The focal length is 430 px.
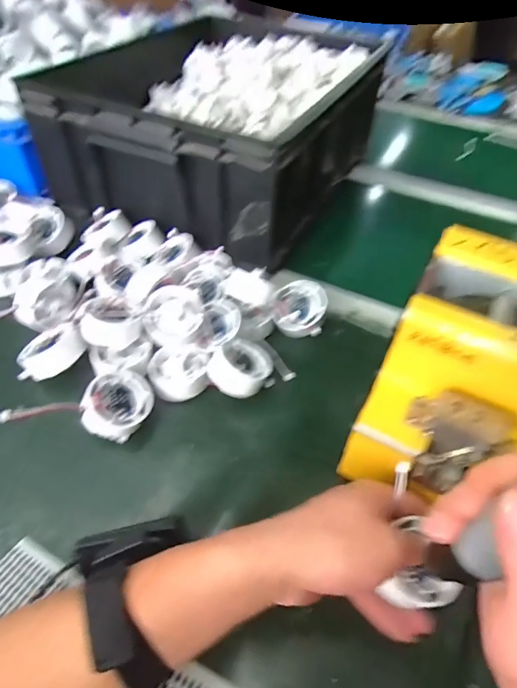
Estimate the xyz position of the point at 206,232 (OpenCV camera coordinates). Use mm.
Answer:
(-62, -134, 519)

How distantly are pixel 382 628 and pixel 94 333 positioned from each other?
33.1 cm

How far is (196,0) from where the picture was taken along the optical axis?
1.172 meters

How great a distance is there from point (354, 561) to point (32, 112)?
58.8 centimetres

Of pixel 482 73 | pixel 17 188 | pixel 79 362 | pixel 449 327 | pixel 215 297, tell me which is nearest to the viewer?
pixel 449 327

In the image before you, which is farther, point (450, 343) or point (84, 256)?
point (84, 256)

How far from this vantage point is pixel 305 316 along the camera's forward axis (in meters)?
0.464

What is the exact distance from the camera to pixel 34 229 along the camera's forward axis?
1.722 ft

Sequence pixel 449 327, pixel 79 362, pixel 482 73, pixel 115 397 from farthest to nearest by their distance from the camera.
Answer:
pixel 482 73 → pixel 79 362 → pixel 115 397 → pixel 449 327

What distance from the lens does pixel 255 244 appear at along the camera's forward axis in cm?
50.8

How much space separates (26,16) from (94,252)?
1.333 feet

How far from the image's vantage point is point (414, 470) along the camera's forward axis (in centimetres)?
30.8

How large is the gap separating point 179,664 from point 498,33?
171.2cm

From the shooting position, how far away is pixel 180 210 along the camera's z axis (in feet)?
1.695

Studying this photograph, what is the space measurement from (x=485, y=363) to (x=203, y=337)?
0.837 feet

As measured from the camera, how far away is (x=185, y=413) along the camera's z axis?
40.8cm

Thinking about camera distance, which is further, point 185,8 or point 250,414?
point 185,8

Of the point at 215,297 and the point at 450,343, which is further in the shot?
the point at 215,297

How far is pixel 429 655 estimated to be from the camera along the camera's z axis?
0.912ft

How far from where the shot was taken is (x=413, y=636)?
0.283 m

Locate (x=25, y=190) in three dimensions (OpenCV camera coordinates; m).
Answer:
(-0.319, -0.210, 0.592)

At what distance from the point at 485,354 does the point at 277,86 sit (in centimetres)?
50.4

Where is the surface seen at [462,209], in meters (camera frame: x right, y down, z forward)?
(0.333, -0.220, 0.709)
